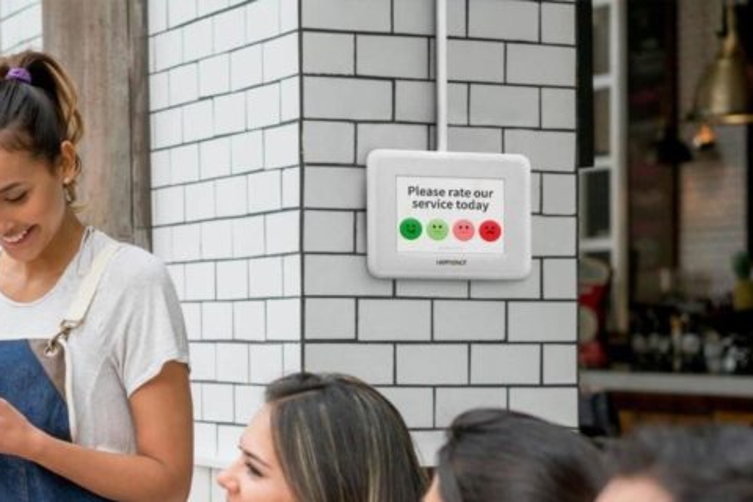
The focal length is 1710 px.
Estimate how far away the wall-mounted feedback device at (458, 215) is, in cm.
373.2
